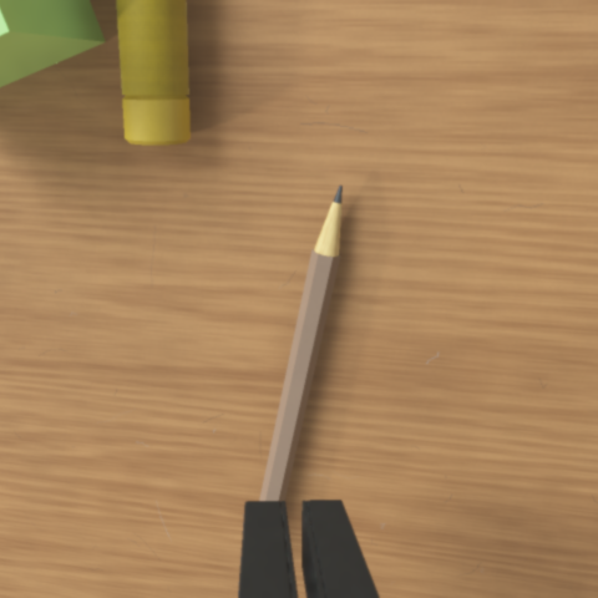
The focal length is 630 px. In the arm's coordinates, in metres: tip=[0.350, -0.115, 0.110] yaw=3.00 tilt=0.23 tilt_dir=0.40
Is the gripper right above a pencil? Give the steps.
Pencil: pixel (303, 355)
Where the gripper would land: (316, 401)
Error right in the image ≈ -0.004 m
Error up in the image ≈ 0.018 m
Image right, in the arm's axes = (cos(yaw), sin(yaw)) = (cos(3.00), sin(3.00)) = (-0.990, 0.141)
Image up, in the arm's axes = (-sin(yaw), cos(yaw)) = (-0.141, -0.990)
Move = error right × image right + error up × image up = -0.004 × (-0.990, 0.141) + 0.018 × (-0.141, -0.990) = (0.001, -0.018) m
New position = tip + move = (0.350, -0.115) + (0.001, -0.018) = (0.351, -0.133) m
Distance to move = √(0.001² + (-0.018)²) = 0.018 m
Lined up (within 0.02 m)? 0.018 < 0.02, so yes
